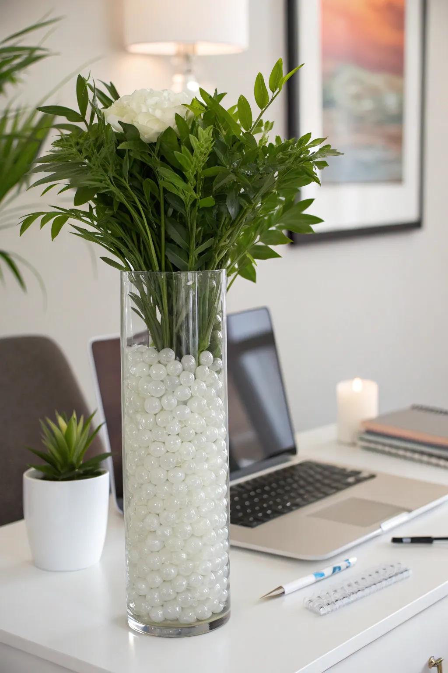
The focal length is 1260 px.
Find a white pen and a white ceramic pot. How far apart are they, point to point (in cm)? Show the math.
White pen: at (311, 578), depth ≈ 140.6 cm
White ceramic pot: at (65, 519), depth ≈ 145.6 cm
Gap across the image ≈ 28.5 cm
Depth gap = 145.6 - 140.6 = 5.0 cm
Straight-line distance = sqrt(gap across the image^2 + depth gap^2) = sqrt(28.5^2 + 5.0^2) = 28.9 cm
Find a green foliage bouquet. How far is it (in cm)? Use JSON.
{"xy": [179, 182], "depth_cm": 123.3}
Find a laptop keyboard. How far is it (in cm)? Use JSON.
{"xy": [288, 491], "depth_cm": 171.2}
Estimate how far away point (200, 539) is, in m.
1.299
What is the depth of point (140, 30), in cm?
227.6
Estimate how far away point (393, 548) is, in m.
1.515
